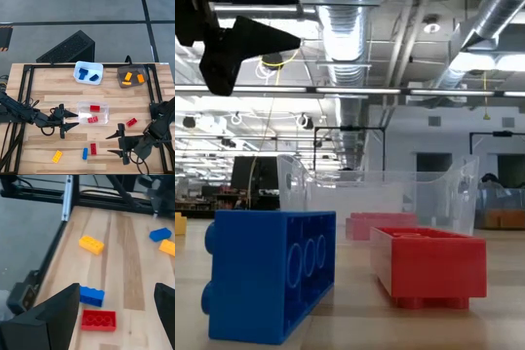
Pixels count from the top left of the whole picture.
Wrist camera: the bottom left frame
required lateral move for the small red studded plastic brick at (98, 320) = left
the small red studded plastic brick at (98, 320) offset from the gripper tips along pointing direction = 138 millimetres
